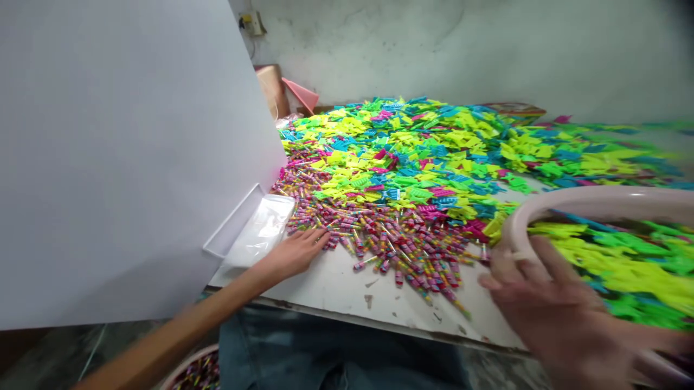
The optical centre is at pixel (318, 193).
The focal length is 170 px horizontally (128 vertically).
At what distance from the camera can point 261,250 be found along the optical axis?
1.165ft

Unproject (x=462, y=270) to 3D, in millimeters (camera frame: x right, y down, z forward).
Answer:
(289, 205, 342)

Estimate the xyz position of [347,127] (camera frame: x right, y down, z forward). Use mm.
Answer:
(133, -406, 782)

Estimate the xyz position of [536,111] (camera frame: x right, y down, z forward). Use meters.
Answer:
(0.994, -0.499, 0.777)

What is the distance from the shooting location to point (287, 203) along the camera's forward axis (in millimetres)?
481

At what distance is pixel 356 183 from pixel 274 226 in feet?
0.94

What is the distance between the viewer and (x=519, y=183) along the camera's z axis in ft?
1.79

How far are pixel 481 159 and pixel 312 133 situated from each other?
64.0 centimetres

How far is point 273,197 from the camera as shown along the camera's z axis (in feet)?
1.62

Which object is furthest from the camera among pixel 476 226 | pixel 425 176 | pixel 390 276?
pixel 425 176

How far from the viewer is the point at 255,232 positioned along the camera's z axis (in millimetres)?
410

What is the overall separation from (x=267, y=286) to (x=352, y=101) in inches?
47.27

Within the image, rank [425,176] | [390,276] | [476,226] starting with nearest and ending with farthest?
[390,276] → [476,226] → [425,176]

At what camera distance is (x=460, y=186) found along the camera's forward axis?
1.627 feet

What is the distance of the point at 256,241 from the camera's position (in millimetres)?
382

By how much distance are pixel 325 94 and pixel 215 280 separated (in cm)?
122.8

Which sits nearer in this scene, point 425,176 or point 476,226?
point 476,226

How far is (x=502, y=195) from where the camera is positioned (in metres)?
0.51

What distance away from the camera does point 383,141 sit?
26.95 inches

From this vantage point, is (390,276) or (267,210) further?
(267,210)

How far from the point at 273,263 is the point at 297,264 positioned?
1.84 inches

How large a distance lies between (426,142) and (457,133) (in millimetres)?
107

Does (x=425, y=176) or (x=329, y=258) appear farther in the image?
(x=425, y=176)
